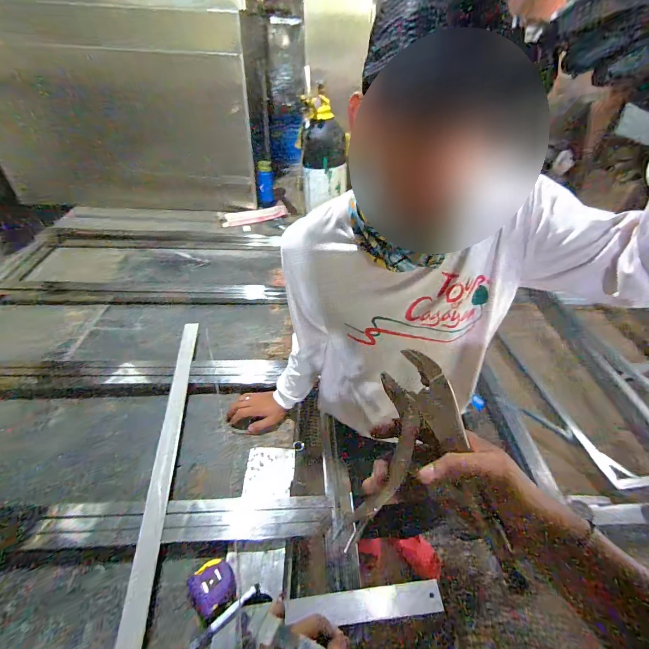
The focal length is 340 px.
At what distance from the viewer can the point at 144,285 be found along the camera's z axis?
1342 mm

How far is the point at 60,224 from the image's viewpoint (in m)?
1.46

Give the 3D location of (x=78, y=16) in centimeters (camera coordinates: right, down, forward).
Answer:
(-107.5, -134.7, 150.4)

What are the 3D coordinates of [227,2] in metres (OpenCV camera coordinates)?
(-0.376, -1.242, 1.331)

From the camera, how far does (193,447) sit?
0.81 meters

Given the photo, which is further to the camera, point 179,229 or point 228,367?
point 179,229

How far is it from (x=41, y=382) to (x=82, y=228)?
885mm

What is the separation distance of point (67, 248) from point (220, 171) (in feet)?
2.56

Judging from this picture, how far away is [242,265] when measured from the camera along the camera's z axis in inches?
56.20

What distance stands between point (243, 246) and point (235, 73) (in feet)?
2.48

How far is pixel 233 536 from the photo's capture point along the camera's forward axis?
2.287 ft

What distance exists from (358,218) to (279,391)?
55.6 cm

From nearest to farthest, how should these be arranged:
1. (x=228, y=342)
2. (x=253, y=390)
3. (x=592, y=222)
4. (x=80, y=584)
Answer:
(x=592, y=222) < (x=80, y=584) < (x=253, y=390) < (x=228, y=342)

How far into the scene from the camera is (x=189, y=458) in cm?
79.5

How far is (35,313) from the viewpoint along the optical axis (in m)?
1.36

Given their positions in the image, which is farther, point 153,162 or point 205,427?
point 153,162

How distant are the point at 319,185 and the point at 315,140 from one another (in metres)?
0.21

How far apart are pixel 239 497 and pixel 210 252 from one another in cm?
102.1

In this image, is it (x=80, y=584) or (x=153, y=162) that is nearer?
(x=80, y=584)

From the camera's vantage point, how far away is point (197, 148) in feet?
5.57

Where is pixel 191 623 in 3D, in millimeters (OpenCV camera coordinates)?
(-221, 498, 574)

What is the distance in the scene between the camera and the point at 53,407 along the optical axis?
84.9 centimetres

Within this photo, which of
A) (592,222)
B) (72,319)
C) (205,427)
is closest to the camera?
(592,222)
